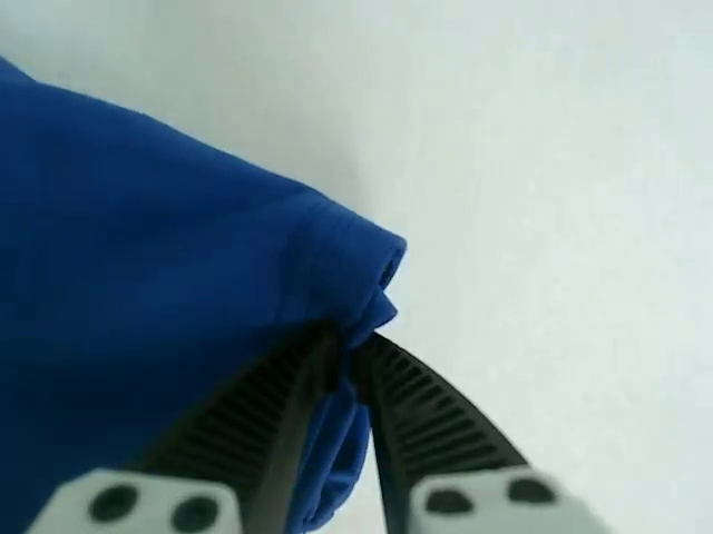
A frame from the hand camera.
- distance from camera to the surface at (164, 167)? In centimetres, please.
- 13.2 cm
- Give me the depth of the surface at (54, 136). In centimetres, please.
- 12.8 cm
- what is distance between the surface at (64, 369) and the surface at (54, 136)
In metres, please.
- 0.062 m
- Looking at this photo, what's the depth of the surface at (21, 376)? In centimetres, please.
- 13.6 cm
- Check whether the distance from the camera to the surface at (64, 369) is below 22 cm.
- Yes
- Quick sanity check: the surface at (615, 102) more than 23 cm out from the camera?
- No
